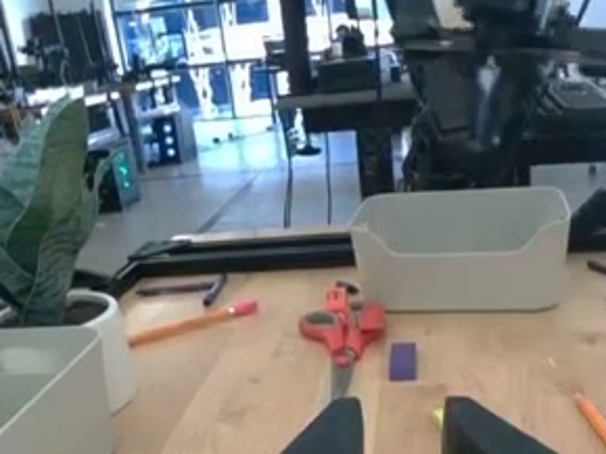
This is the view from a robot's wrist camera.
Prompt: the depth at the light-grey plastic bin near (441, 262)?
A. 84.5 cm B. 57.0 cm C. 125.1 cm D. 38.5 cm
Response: B. 57.0 cm

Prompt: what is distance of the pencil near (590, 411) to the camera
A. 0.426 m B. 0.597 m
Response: A. 0.426 m

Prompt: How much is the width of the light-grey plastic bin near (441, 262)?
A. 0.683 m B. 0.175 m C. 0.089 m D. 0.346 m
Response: B. 0.175 m

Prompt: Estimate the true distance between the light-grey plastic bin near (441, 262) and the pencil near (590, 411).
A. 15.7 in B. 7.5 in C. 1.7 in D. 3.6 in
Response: B. 7.5 in

